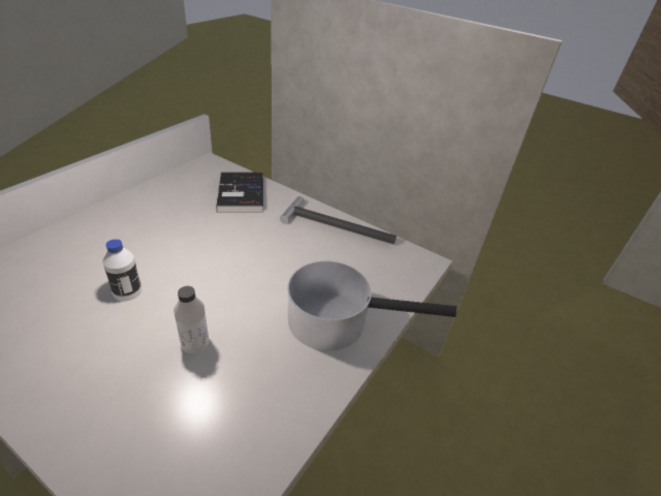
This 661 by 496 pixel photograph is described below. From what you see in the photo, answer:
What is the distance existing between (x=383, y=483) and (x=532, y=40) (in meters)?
1.376

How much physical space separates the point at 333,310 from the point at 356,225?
0.989 ft

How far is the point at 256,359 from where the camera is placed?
2.807 ft

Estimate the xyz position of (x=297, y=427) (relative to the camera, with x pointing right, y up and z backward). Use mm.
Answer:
(-56, -308, -755)

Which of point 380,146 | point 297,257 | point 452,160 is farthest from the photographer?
point 380,146

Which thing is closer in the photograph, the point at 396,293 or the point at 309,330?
the point at 309,330

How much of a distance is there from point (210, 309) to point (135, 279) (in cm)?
16.8

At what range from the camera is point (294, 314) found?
33.95 inches

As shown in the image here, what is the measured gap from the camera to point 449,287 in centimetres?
163.6

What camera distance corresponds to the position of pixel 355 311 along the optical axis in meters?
0.969

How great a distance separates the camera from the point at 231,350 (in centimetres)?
86.6

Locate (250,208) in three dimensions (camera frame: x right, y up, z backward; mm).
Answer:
(-224, 111, -1226)

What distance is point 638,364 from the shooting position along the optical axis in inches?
75.58

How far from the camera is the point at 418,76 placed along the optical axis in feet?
4.296

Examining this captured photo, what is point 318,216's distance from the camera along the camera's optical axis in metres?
1.207

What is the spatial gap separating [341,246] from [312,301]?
8.61 inches

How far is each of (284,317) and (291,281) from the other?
0.293ft

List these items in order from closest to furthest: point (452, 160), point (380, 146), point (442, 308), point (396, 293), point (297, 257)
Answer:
1. point (442, 308)
2. point (396, 293)
3. point (297, 257)
4. point (452, 160)
5. point (380, 146)

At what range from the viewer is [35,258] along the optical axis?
3.343 feet

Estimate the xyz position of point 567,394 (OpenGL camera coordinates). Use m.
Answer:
(0.956, -0.589, -1.768)

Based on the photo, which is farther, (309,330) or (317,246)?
(317,246)

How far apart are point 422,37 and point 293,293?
832 millimetres

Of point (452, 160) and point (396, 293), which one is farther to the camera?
point (452, 160)
